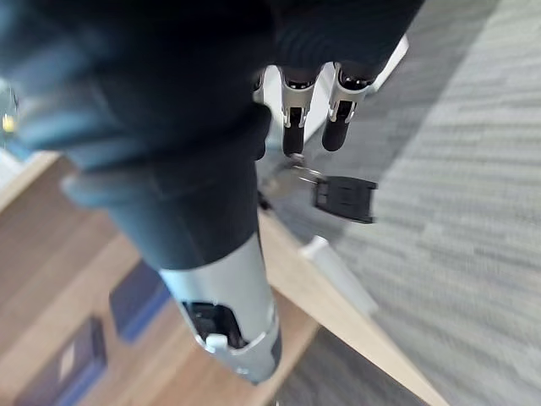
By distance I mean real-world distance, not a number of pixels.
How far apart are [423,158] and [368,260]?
53.2 cm

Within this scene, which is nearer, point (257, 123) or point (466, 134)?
point (257, 123)

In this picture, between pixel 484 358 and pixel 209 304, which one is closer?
pixel 209 304

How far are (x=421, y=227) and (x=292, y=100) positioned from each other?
3.054ft

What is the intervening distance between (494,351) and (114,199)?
842 mm

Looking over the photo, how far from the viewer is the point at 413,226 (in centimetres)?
91.9

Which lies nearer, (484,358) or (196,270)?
(196,270)

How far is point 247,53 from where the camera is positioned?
5.7cm

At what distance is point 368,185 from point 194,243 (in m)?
0.16

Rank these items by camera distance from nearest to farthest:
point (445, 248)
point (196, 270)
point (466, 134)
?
point (196, 270) < point (445, 248) < point (466, 134)

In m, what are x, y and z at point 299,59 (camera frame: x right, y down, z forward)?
(0.009, -0.038, 0.064)

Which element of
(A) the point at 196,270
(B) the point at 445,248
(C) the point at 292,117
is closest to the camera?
(A) the point at 196,270

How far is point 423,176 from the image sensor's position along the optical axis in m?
1.04

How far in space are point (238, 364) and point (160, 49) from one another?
0.384 ft

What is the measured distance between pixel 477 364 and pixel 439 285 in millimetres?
212

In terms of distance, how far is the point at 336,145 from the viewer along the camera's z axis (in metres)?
0.19

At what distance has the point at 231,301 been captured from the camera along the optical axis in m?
0.10

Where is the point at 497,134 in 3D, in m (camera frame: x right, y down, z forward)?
(0.887, -0.292, 0.960)

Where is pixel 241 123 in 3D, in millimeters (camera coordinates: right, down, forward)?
(-6, -23, 66)

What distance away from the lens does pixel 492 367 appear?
0.57 meters

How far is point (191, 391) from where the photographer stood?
572 mm

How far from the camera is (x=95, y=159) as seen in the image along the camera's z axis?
0.06m

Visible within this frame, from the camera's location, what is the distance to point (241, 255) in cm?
9.1
